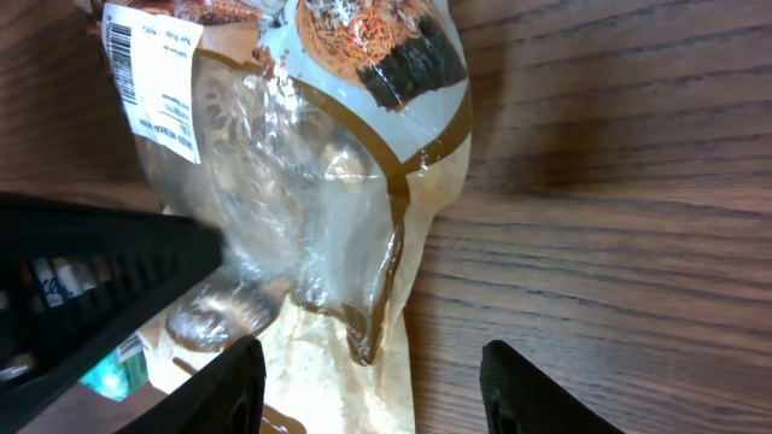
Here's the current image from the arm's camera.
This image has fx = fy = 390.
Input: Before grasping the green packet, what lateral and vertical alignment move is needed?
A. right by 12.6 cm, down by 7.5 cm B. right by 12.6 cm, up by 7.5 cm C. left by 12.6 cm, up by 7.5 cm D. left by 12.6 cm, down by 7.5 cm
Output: D.
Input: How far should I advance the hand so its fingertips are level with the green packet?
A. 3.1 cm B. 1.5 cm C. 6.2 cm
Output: C.
